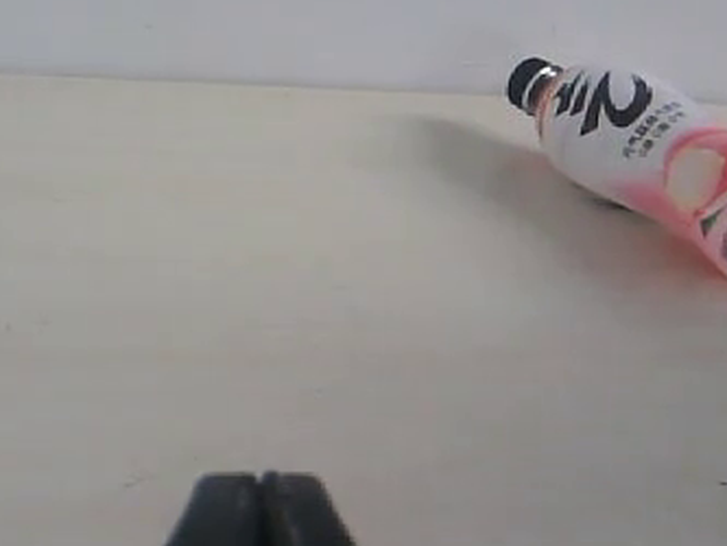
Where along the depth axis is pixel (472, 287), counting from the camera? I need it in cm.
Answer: Pixel (472, 287) sits about 50.2 centimetres away.
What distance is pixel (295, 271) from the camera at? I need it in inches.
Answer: Somewhere near 19.4 inches.
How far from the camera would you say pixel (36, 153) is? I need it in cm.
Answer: That's 56.0 centimetres.
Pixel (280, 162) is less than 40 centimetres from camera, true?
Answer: No
